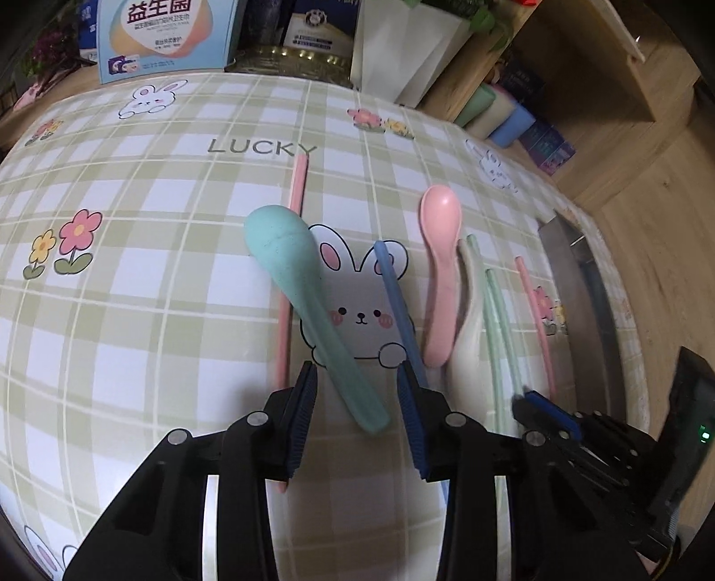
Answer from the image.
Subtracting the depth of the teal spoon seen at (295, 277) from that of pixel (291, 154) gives six centimetres.
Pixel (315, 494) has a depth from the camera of eleven centimetres.
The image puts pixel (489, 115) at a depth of thirty-eight centimetres.
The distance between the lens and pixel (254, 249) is fourteen centimetres.
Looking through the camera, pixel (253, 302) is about fourteen centimetres away.
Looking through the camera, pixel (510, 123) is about forty centimetres away.
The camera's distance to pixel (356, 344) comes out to fifteen centimetres.
